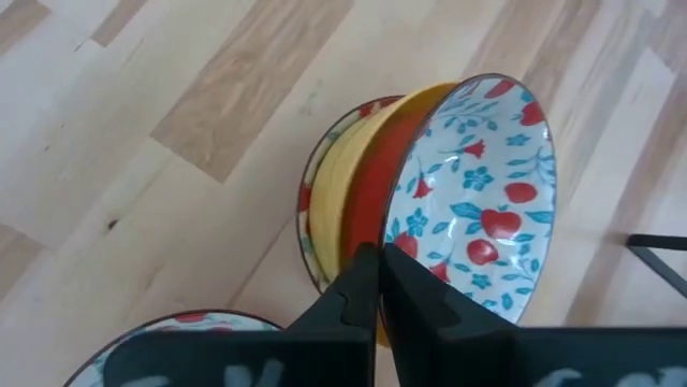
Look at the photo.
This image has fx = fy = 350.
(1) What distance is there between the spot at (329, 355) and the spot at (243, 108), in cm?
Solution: roughly 19.0 cm
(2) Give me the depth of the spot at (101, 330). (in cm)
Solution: roughly 17.9 cm
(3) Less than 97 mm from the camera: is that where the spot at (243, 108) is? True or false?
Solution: false
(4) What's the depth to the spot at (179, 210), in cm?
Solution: roughly 19.2 cm
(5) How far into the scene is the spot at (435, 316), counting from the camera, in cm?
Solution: roughly 6.3 cm
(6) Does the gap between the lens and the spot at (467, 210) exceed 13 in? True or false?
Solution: false
